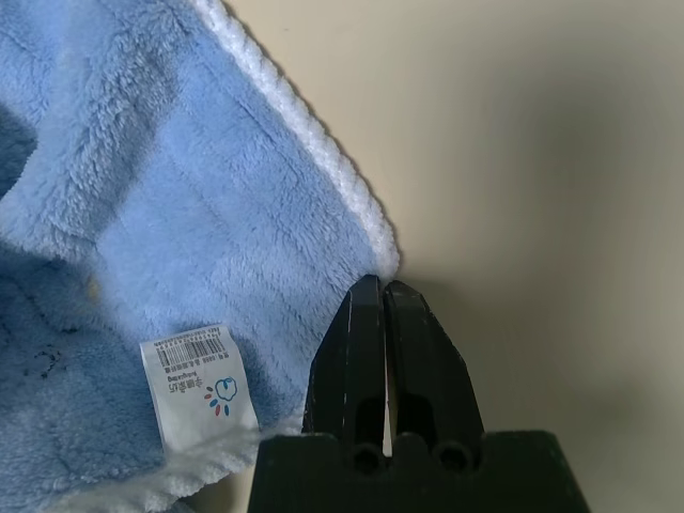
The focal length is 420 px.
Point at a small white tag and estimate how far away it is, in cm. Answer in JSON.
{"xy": [200, 382], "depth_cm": 11.5}
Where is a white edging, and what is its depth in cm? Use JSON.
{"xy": [321, 150], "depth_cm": 11.4}
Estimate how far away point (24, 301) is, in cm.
12.0
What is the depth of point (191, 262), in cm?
11.8
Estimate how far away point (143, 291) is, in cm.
12.1
